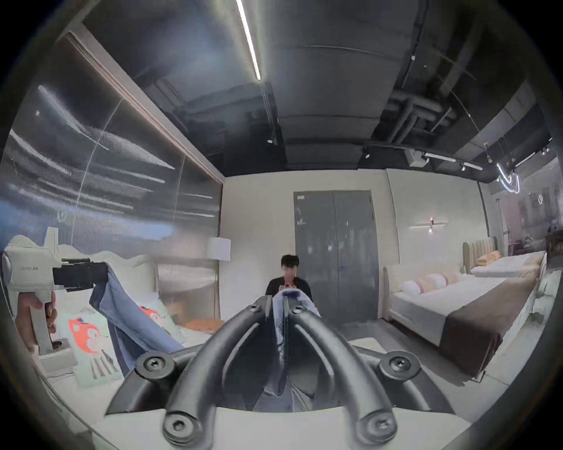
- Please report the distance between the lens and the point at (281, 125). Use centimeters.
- approx. 189.9 centimeters
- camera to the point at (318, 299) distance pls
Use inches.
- approx. 101.4 inches
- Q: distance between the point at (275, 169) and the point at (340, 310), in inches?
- approx. 111.6 inches
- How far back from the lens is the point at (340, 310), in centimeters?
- approx. 249.4 centimeters
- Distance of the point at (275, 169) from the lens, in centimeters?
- approx. 310.3 centimeters
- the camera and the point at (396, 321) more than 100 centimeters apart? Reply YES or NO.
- YES
